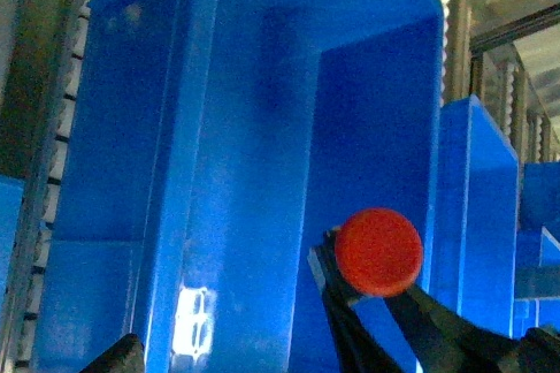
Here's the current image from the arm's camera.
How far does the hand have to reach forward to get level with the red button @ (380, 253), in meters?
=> 0.090 m
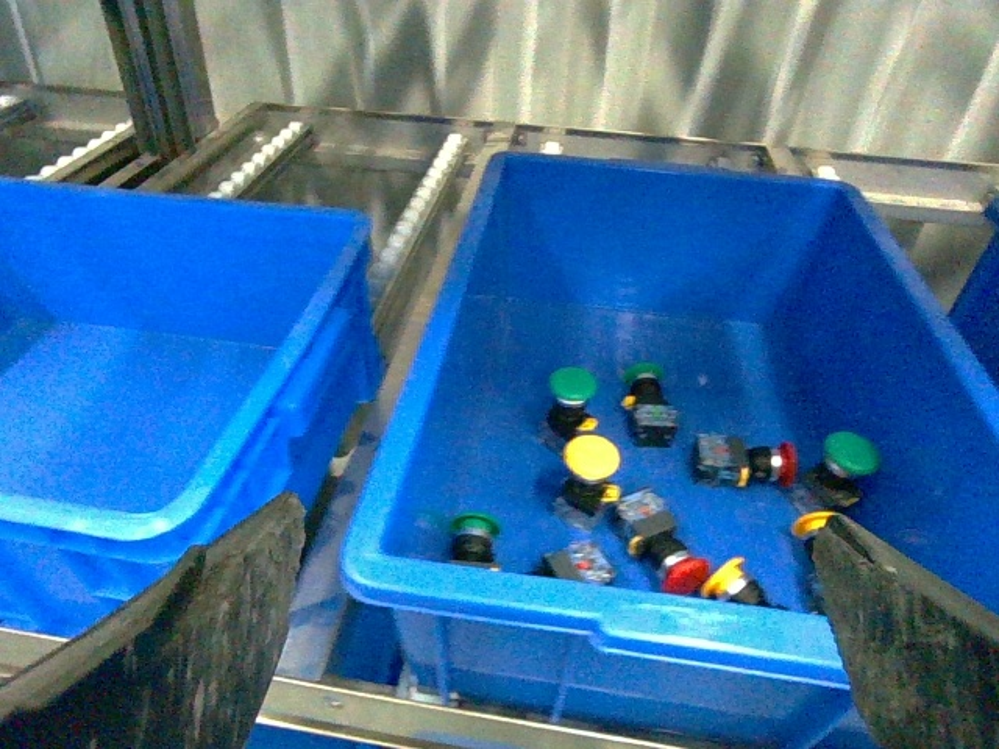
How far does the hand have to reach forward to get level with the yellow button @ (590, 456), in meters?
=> 0.309 m
